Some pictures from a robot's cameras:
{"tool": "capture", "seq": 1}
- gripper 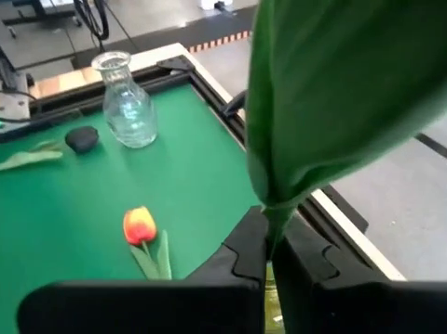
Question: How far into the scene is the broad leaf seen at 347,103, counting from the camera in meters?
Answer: 0.059

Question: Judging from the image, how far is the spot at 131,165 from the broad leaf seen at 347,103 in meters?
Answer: 0.420

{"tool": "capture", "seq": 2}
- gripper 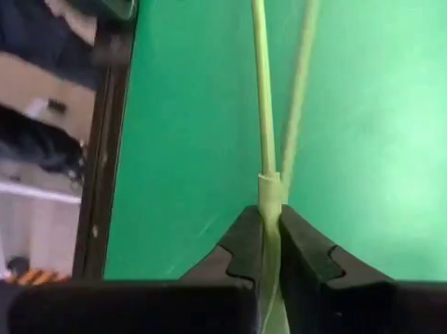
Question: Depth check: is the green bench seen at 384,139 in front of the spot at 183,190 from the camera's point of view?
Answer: Yes

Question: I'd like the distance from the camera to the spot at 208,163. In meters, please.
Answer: 0.152

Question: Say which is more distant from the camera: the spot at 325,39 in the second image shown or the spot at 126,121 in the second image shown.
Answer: spot at 126,121 in the second image shown

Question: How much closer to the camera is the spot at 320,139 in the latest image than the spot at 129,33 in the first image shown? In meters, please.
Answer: 2.616

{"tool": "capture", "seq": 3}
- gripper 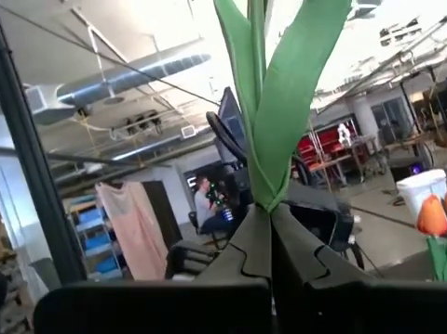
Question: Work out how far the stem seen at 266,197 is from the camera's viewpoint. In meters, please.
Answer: 0.102

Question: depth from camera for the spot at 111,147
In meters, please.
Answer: 5.022

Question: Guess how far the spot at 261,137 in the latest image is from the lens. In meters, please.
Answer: 0.099

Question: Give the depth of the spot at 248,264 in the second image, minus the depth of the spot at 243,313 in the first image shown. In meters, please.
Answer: 0.031

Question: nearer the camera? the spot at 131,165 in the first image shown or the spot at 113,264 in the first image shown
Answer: spot at 113,264 in the first image shown

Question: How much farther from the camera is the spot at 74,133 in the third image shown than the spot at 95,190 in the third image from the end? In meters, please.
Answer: 4.185

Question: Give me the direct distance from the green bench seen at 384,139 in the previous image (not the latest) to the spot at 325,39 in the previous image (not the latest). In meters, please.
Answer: 0.056

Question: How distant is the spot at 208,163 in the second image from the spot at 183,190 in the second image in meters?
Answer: 0.019

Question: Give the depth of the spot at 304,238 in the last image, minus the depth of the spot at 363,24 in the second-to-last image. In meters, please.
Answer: -0.061

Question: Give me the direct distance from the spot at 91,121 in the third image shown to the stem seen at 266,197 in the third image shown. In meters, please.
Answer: 4.948

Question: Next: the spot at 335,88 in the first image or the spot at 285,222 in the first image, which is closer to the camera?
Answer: spot at 335,88 in the first image

